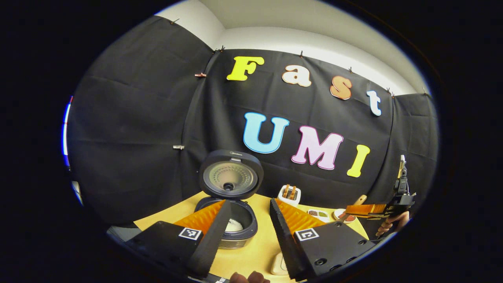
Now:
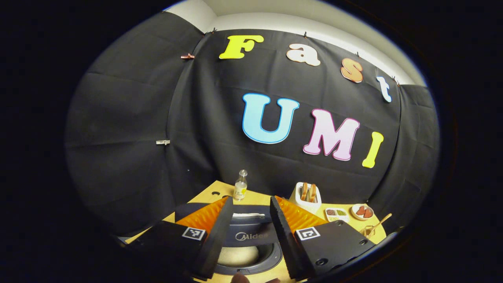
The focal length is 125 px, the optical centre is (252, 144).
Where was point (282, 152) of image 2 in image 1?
[275, 160]
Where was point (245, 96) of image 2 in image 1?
[246, 115]
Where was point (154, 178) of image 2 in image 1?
[167, 175]
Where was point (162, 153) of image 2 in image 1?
[177, 156]
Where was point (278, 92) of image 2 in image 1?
[273, 112]
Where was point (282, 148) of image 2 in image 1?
[274, 157]
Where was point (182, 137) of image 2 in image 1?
[194, 144]
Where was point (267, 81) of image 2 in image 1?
[264, 102]
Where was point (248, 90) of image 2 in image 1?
[249, 110]
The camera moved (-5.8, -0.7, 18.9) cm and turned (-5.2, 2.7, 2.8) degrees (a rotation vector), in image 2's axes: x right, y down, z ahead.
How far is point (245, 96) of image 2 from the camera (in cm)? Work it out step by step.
Same point in image 1: (246, 115)
Lens distortion: too large to triangulate
Depth by eye ≈ 70.1 cm
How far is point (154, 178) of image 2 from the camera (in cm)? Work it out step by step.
Same point in image 1: (167, 175)
Lens distortion: too large to triangulate
Depth by eye ≈ 62.4 cm
